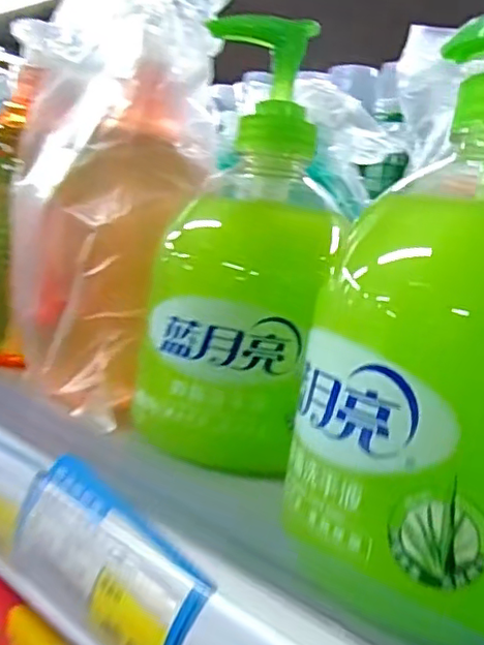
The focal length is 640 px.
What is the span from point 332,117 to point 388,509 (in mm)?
280

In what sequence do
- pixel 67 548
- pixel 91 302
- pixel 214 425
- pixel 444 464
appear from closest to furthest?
pixel 444 464, pixel 67 548, pixel 214 425, pixel 91 302

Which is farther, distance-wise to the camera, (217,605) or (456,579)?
(217,605)

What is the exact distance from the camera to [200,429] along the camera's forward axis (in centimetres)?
21.5

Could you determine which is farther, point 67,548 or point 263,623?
point 67,548

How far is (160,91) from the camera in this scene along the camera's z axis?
25.1 cm

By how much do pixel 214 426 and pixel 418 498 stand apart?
0.093 m

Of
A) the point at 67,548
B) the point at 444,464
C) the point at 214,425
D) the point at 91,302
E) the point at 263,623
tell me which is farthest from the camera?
the point at 91,302

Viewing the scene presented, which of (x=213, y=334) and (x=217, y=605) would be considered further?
(x=213, y=334)

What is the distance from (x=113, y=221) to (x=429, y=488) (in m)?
0.168

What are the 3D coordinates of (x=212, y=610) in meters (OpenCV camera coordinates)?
(-0.007, 0.070, 0.157)

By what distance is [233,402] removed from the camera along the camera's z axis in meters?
0.214

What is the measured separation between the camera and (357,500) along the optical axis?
0.141 meters

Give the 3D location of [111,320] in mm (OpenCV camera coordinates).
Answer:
(-53, -1, 260)

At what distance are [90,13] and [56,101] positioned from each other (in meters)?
0.043

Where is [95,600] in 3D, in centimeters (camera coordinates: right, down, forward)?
(-4.0, 7.7, 17.7)

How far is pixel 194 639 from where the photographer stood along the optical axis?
0.512 ft

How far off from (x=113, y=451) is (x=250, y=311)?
6.7cm

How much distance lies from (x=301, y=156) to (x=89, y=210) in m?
0.086

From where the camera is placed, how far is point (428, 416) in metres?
0.132

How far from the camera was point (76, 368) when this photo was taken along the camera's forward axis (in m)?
0.263

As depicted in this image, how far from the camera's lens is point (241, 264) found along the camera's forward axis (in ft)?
0.760

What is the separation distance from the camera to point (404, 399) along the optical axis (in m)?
0.134
